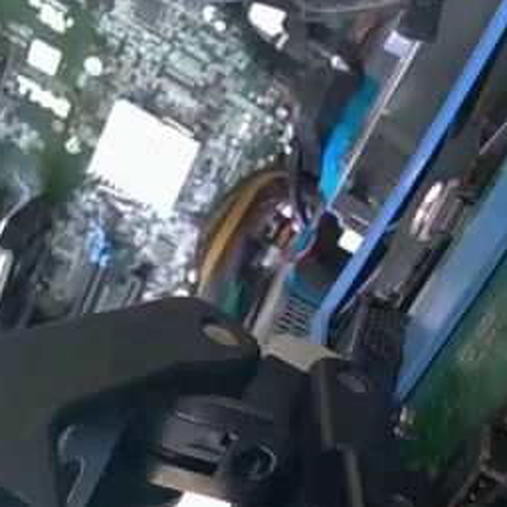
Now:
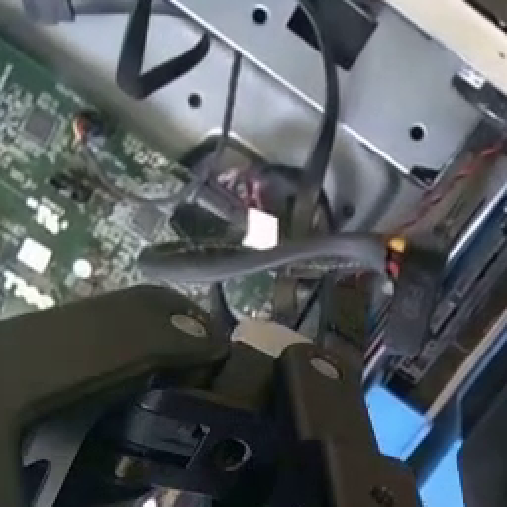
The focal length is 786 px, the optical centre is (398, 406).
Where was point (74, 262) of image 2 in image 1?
[84, 60]
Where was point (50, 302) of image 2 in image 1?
[64, 109]
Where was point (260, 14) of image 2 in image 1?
out of view
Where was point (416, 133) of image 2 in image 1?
out of view
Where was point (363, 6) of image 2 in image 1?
out of view
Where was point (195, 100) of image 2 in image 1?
out of view
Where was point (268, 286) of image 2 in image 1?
[270, 69]
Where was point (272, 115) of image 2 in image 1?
out of view
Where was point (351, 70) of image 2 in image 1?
out of view
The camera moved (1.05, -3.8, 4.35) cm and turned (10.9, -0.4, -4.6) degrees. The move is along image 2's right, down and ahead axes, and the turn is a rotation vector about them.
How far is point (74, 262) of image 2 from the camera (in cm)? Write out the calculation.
Same point in image 1: (84, 60)
Lens distortion: small
With the camera's turn undone = (84, 60) rotated by (-10.9, 0.4, 4.6) degrees = (131, 205)
Shift in x = 131 - 74 = 57 px
Pixels from centre = 131 - 398 = -267 px
Depth = (focal length * move right - pixels from centre * move ahead) / shift = (786 * 1.05 - (-267) * 4.35) / 57 = (825.3 - (-1161.45)) / 57 = 1986.75 / 57 = 34.9 cm
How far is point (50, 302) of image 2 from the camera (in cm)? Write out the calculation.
Same point in image 1: (64, 109)
Lens distortion: small
With the camera's turn undone = (64, 109) rotated by (-10.9, 0.4, 4.6) degrees = (106, 247)
Shift in x = 106 - 50 = 56 px
Pixels from centre = 106 - 398 = -292 px
Depth = (focal length * move right - pixels from centre * move ahead) / shift = (786 * 1.05 - (-292) * 4.35) / 56 = (825.3 - (-1270.2)) / 56 = 2095.5 / 56 = 37.4 cm
